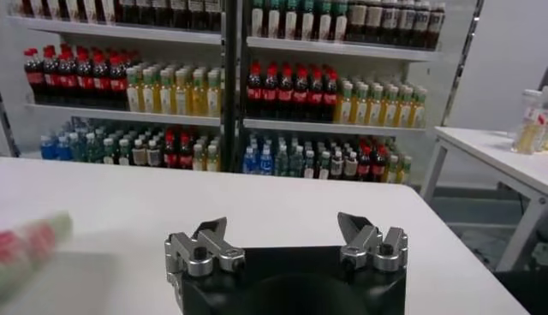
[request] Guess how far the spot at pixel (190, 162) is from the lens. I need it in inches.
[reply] Roughly 55.1 in
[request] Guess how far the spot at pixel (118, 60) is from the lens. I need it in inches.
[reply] Roughly 50.0 in
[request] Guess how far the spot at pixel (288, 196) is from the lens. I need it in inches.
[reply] Roughly 22.8 in
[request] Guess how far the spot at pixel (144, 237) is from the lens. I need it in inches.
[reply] Roughly 17.0 in
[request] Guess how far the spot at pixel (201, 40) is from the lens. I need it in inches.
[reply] Roughly 48.2 in
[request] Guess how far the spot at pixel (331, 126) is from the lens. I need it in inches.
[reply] Roughly 52.8 in
